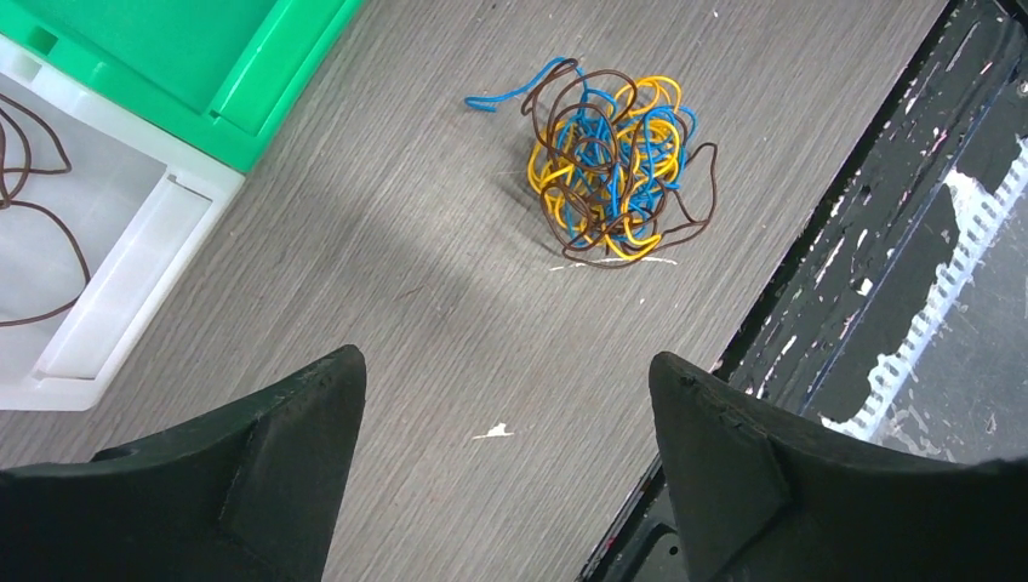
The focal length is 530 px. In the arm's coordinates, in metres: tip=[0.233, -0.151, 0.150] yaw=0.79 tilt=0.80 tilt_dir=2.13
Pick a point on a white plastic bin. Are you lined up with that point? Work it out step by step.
White plastic bin: pixel (108, 199)
Spot straight below the gripper: (450, 301)
Gap right in the picture: about -0.155 m
Gap up in the picture: about 0.052 m
Picture right, in the arm's axes = (cos(yaw), sin(yaw)) = (cos(0.79), sin(0.79)) = (0.704, 0.710)
Picture up, in the arm's axes = (-sin(yaw), cos(yaw)) = (-0.710, 0.704)
Move = gap right * picture right + gap up * picture up = -0.155 * (0.704, 0.710) + 0.052 * (-0.710, 0.704) = (-0.146, -0.073) m
Target = tip + move = (0.233, -0.151) + (-0.146, -0.073) = (0.087, -0.224) m
Distance to move = sqrt((-0.146)^2 + (-0.073)^2) = 0.163 m
Lined up (within 0.02 m)? 0.163 >= 0.02, so no
